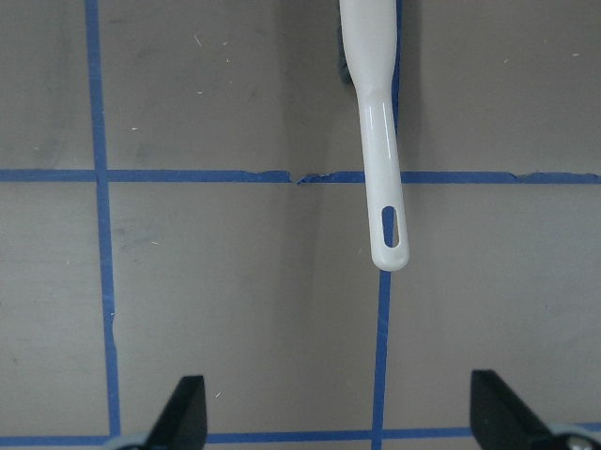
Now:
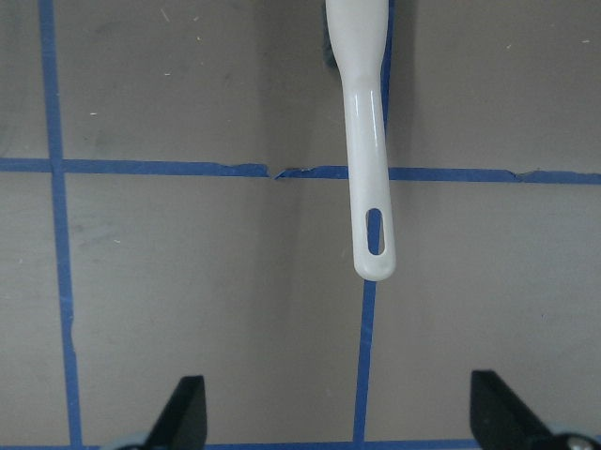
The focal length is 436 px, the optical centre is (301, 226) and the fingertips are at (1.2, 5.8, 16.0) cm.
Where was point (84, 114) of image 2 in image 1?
[126, 130]
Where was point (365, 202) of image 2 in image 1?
[381, 200]
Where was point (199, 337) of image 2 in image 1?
[229, 331]
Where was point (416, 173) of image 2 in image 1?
[425, 177]
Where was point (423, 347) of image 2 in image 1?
[435, 338]
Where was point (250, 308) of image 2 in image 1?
[275, 304]
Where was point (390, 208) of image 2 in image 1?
[402, 206]
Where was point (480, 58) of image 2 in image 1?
[480, 72]
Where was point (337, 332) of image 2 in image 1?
[355, 325]
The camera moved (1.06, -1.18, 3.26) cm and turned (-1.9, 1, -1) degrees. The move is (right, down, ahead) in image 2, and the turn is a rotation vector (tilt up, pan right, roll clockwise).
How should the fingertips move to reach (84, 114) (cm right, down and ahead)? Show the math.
Match in image 1: (126, 130)
Lens distortion: small
With the camera's turn undone = (126, 130) rotated by (1.9, -1, 1) degrees = (118, 111)
Disparity in x = 118 - 84 = 34 px
Pixels from centre = 118 - 301 = -183 px
Depth = (focal length * move right - pixels from centre * move ahead) / disparity = (436 * 1.06 - (-183) * 3.26) / 34 = (462.16 - (-596.58)) / 34 = 1058.74 / 34 = 31.1 cm
Right of the camera = (x - centre x) * depth / focal length = (84 - 301) * 31.1 / 436 = -15.5 cm
Down from the camera = (y - centre y) * depth / focal length = (114 - 226) * 31.1 / 436 = -8.0 cm
From the fingertips = (right, down, depth) - fingertips = (-15.5, -8.0, 31.1) - (1.2, 5.8, 16.0) = (-16.7, -13.8, 15.1) cm
Would closing now pinch that exact spot? no
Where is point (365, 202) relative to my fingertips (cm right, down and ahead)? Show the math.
Match in image 1: (381, 200)
Lens distortion: small
With the camera's turn undone = (381, 200) rotated by (1.9, -1, 1) degrees = (374, 187)
Disparity in y = 187 - 202 = -15 px
Pixels from centre = 187 - 226 = -39 px
Depth = (focal length * move down - pixels from centre * move ahead) / disparity = (436 * (-1.18) - (-39) * 3.26) / (-15) = (-514.48 - (-127.14)) / (-15) = -387.34 / (-15) = 25.8 cm
Right of the camera = (x - centre x) * depth / focal length = (365 - 301) * 25.8 / 436 = 3.8 cm
Down from the camera = (y - centre y) * depth / focal length = (202 - 226) * 25.8 / 436 = -1.4 cm
From the fingertips = (right, down, depth) - fingertips = (3.8, -1.4, 25.8) - (1.2, 5.8, 16.0) = (2.6, -7.2, 9.8) cm
Would closing now pinch that exact spot? no
